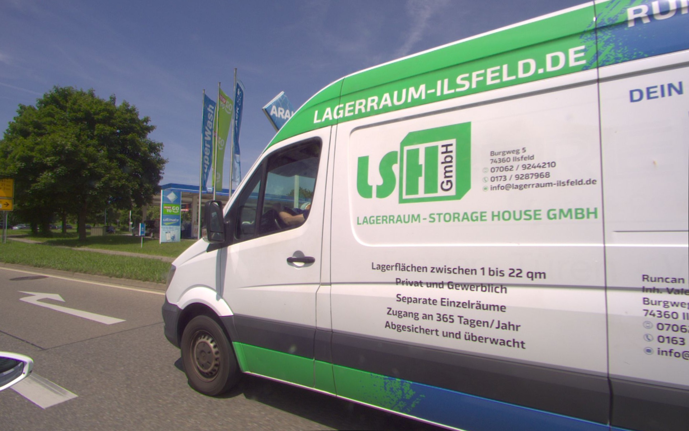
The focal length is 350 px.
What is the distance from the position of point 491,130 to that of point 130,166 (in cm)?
3046

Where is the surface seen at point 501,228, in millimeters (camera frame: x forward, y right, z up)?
(1878, 836, -34)

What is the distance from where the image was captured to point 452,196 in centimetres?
205

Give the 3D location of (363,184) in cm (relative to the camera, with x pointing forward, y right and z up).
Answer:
(235, 12, 24)

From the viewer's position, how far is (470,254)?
6.34 feet

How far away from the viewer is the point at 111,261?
36.8ft

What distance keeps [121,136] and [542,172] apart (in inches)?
1226

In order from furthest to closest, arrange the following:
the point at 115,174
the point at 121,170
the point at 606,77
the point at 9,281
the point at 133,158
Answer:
the point at 121,170 > the point at 133,158 > the point at 115,174 > the point at 9,281 > the point at 606,77

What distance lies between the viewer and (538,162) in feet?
5.95

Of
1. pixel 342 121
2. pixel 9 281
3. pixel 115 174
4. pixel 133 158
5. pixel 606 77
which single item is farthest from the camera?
pixel 133 158

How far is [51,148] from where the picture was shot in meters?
22.4

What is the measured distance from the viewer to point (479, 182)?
1967mm

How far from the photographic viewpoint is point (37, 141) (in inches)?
948

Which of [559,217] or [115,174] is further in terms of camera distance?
[115,174]

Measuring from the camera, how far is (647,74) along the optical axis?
163 cm

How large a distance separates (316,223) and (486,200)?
51.1 inches

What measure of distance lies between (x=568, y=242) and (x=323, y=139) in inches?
65.3

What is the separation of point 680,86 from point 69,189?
33360 mm

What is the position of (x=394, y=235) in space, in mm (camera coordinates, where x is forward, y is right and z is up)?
(2194, 310, -77)

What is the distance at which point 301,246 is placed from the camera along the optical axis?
255 cm

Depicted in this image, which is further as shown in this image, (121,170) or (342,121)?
(121,170)

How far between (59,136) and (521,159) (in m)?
30.8

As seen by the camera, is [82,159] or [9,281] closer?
[9,281]
